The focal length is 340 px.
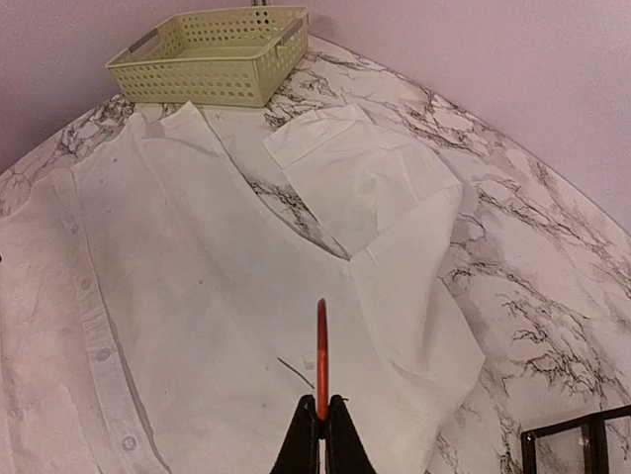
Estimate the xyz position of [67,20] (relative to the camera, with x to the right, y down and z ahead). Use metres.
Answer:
(-0.434, -0.378, 0.393)

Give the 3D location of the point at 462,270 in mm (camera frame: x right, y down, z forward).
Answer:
(130, 30, 279)

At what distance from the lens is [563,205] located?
1.020 ft

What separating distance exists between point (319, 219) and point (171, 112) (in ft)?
1.019

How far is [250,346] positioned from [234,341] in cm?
1.4

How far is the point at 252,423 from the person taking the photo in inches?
8.36

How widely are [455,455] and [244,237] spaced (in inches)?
10.11

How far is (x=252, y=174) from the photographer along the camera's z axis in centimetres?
35.7

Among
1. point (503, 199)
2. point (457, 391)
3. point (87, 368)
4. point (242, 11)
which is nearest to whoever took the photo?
point (457, 391)

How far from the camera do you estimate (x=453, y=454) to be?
0.195m

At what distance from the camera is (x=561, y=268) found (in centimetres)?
26.9

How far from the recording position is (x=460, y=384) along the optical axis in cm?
19.8

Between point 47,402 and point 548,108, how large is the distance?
604 mm

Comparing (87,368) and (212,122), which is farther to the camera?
(212,122)

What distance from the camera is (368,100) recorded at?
0.427 metres

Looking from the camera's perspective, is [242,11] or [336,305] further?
[242,11]

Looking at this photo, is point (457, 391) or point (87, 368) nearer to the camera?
point (457, 391)

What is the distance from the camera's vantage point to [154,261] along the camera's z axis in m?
0.298

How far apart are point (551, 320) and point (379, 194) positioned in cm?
20.0

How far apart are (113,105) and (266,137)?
0.336 meters

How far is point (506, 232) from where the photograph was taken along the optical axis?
297 mm

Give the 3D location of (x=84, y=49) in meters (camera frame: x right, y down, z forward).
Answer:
(-0.425, -0.343, 0.453)

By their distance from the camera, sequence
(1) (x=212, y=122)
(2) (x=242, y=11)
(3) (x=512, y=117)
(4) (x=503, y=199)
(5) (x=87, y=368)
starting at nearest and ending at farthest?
(5) (x=87, y=368) < (4) (x=503, y=199) < (3) (x=512, y=117) < (1) (x=212, y=122) < (2) (x=242, y=11)
